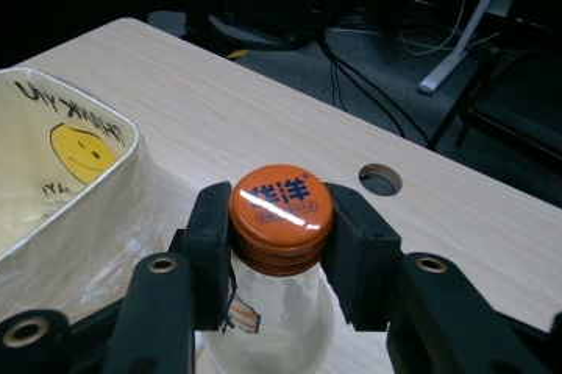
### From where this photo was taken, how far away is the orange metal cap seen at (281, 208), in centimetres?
8.6 cm

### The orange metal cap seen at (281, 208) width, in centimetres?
2.5 cm

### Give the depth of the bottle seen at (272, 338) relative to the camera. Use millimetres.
104 mm

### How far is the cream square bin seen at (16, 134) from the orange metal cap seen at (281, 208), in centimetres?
30.5 cm

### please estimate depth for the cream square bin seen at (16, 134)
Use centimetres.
29.9 cm

